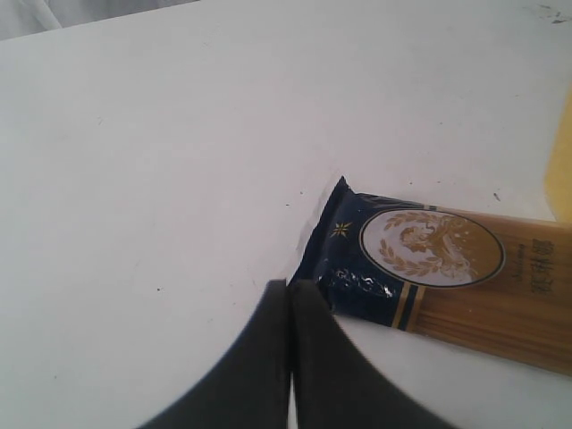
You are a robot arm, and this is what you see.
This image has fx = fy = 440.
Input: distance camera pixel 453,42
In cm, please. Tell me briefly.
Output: Roughly 44.4 centimetres.
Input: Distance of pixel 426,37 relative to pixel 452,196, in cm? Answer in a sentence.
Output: My estimate is 23.2 centimetres.
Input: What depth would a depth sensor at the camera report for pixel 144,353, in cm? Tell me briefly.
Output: Around 25.8 centimetres.
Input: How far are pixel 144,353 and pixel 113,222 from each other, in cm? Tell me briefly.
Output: Roughly 12.2 centimetres.
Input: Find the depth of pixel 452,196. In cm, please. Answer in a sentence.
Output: It's roughly 30.0 centimetres from the lens.
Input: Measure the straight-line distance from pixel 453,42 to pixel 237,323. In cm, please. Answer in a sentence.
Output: The distance is about 35.2 centimetres.
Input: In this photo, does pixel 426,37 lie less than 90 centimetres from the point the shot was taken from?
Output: yes
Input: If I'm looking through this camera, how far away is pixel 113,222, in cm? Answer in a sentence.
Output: The depth is 34.4 centimetres.
